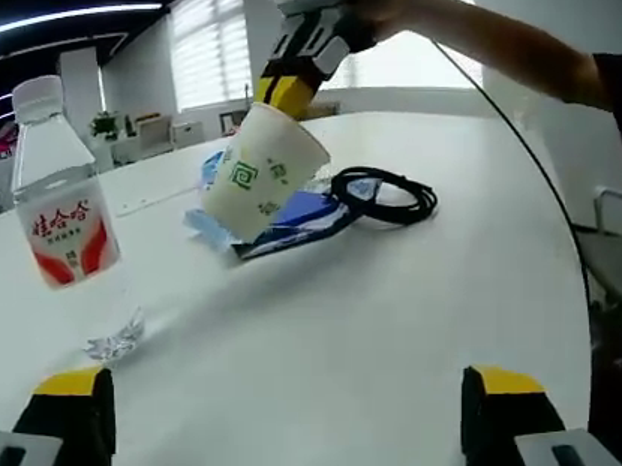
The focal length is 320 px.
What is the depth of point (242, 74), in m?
3.312
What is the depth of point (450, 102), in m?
2.011
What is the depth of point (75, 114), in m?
4.501
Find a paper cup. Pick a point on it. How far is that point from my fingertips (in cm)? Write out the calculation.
Where the fingertips would meet: pixel (289, 347), depth ≈ 12.4 cm
Paper cup: pixel (273, 156), depth ≈ 19.8 cm
Ahead = object depth - fingertip depth = 19.8 - 12.4 = 7.4 cm
Right of the fingertips ≈ -1.2 cm
Down from the fingertips ≈ -9.4 cm
Total distance = sqrt(ahead^2 + right^2 + down^2) = sqrt(7.4^2 + (-1.2)^2 + (-9.4)^2) = 12.0 cm
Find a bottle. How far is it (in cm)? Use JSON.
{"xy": [56, 189], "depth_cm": 12.6}
